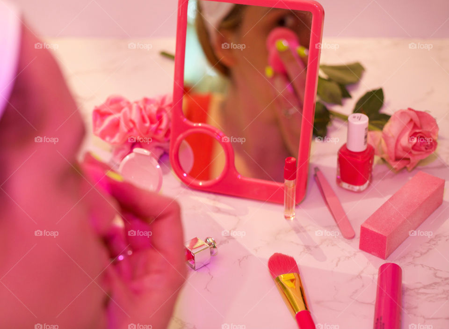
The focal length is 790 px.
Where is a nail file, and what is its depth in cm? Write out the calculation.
Position in the image: (401, 214)
Edge pixels: (362, 250), (438, 178)
Span in the image = sqrt((438 - 362)^2 + (250 - 178)^2) = 105 px
Real span: about 9.3 cm
Distance = focal length * real span / span in the image = 790 * 9.3 / 105 = 70.0 cm
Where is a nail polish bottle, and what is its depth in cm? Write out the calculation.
Position in the image: (355, 155)
Edge pixels: (352, 190), (359, 113)
Span in the image = sqrt((359 - 352)^2 + (190 - 113)^2) = 77 px
Real span: about 7.3 cm
Distance = focal length * real span / span in the image = 790 * 7.3 / 77 = 74.9 cm
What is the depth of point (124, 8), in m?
1.034
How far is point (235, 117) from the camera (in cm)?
74.8
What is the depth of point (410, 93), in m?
0.879
